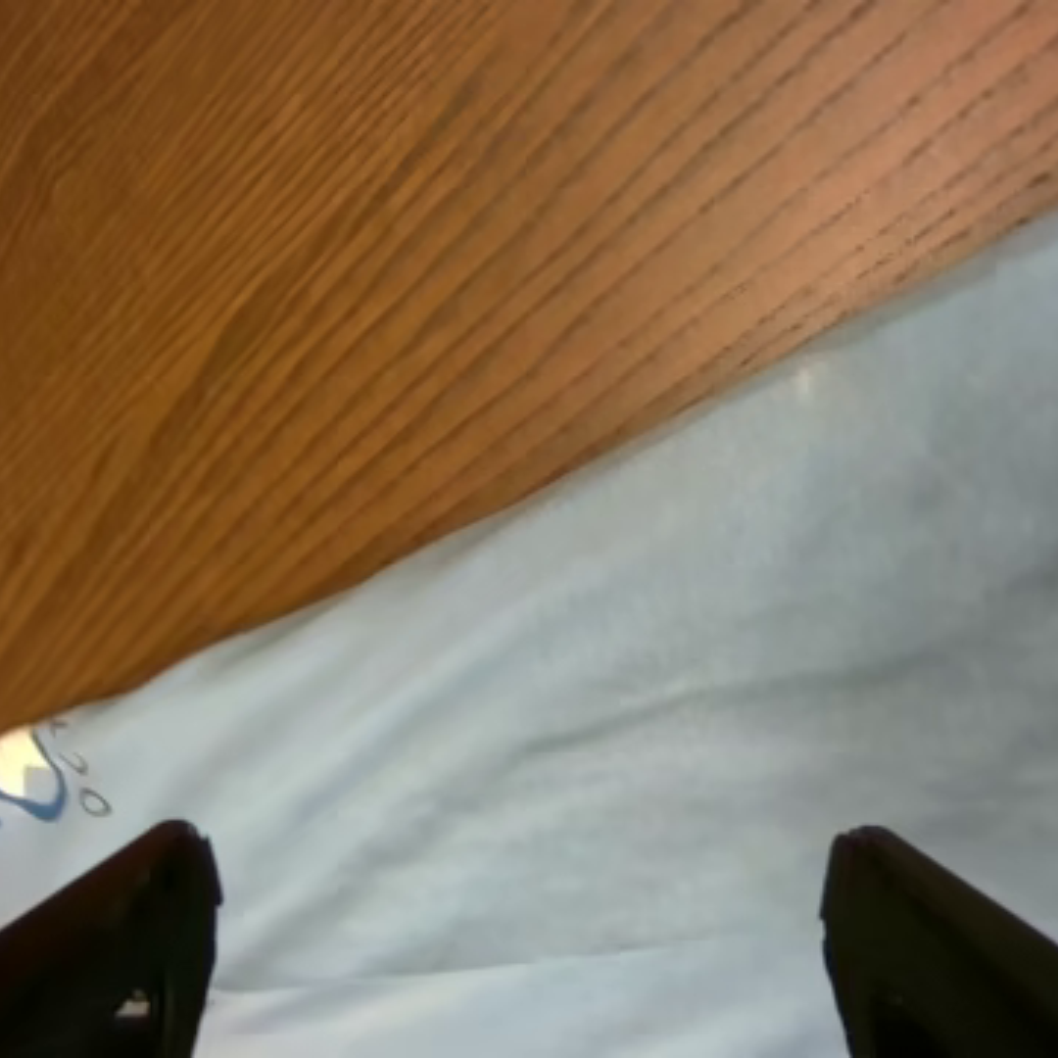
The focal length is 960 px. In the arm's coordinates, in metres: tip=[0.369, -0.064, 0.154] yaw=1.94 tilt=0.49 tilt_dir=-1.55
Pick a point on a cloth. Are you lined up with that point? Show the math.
Cloth: pixel (980, 598)
Going straight down, the gripper lands at: (816, 511)
Gap right in the picture ≈ 0.039 m
Gap up in the picture ≈ -0.016 m
Picture right, in the arm's axes = (cos(yaw), sin(yaw)) = (cos(1.94), sin(1.94)) = (-0.361, 0.933)
Picture up, in the arm's axes = (-sin(yaw), cos(yaw)) = (-0.933, -0.361)
Move = gap right × picture right + gap up × picture up = 0.039 × (-0.361, 0.933) + (-0.016) × (-0.933, -0.361) = (0.001, 0.042) m
Target = tip + move = (0.369, -0.064) + (0.001, 0.042) = (0.370, -0.022) m
Distance to move = √(0.001² + 0.042²) = 0.042 m
Lined up (within 0.02 m)? 0.042 ≥ 0.02, so no
